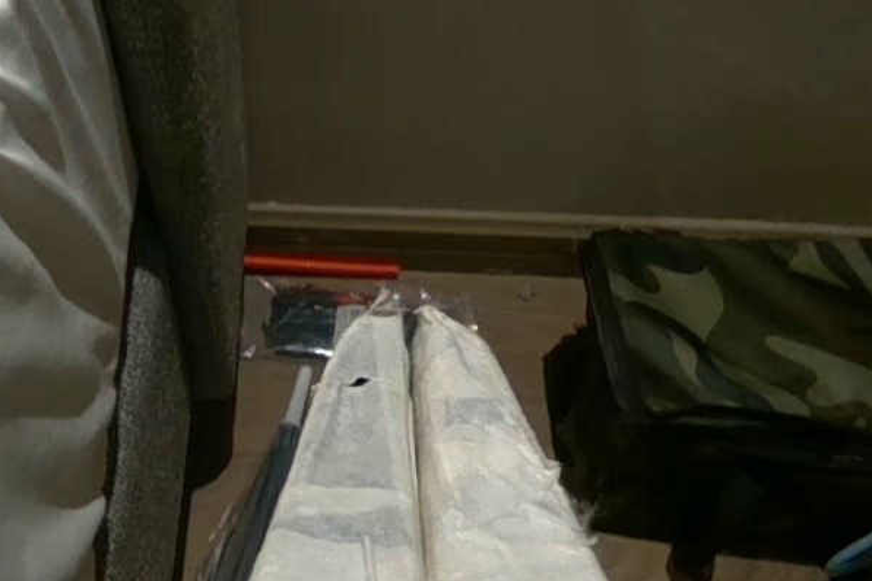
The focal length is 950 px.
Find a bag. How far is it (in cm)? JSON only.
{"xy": [790, 393], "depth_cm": 69.8}
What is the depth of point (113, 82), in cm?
46.8
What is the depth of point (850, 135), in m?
0.829
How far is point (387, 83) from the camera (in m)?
0.805
